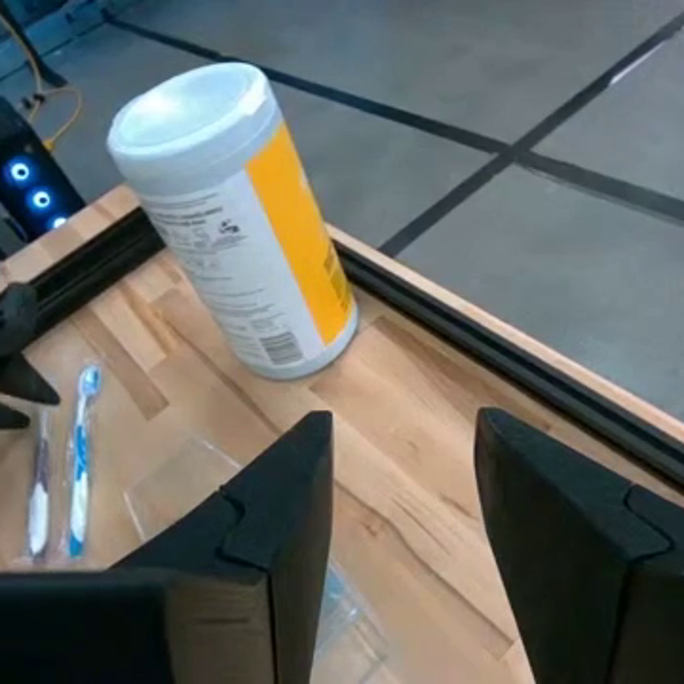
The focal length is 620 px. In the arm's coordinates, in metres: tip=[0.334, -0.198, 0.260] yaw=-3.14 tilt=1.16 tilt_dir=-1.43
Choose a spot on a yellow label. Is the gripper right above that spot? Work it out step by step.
Yellow label: at (276, 171)
Spot straight below the gripper: below the image
Offset right in the image ≈ -0.091 m
Offset up in the image ≈ 0.273 m
Image right, in the arm's axes = (cos(yaw), sin(yaw)) = (cos(-3.14), sin(-3.14)) = (-1.000, -0.002)
Image up, in the arm's axes = (-sin(yaw), cos(yaw)) = (0.002, -1.000)
Move = offset right · image right + offset up · image up = -0.091 · (-1.000, -0.002) + 0.273 · (0.002, -1.000) = (0.092, -0.273) m
Goal = tip + move = (0.334, -0.198) + (0.092, -0.273) = (0.426, -0.471) m
Length of the move = √(0.092² + (-0.273)²) = 0.288 m
Lined up (within 0.02 m)? 0.288 ≥ 0.02, so no
